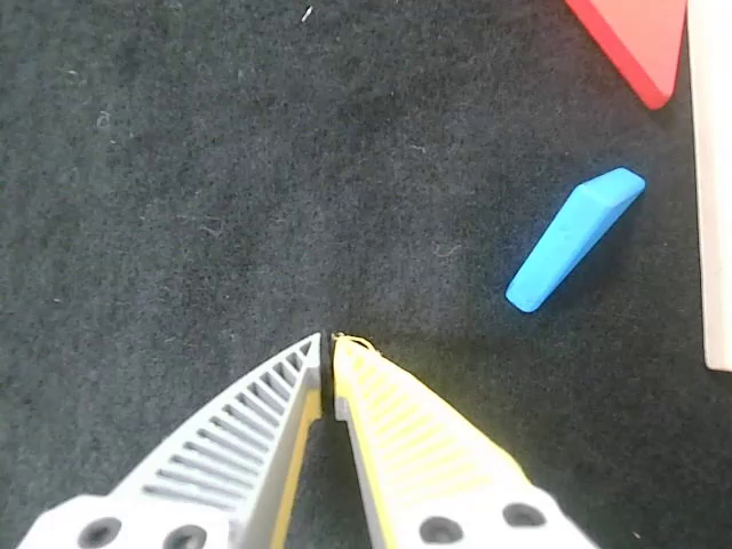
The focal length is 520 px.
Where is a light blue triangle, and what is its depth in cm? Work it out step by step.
Pixel: (573, 238)
Opposite edges: (508, 301), (627, 169)
Span in pixels = sqrt((627 - 508)**2 + (301 - 169)**2) = 178 px
Physical span ~ 4.6 cm
Distance from the camera = focal length * physical span / span in pixels = 520 * 4.6 / 178 = 13.4 cm
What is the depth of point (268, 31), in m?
0.148
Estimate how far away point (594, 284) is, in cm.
13.5
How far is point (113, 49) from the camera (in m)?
0.151
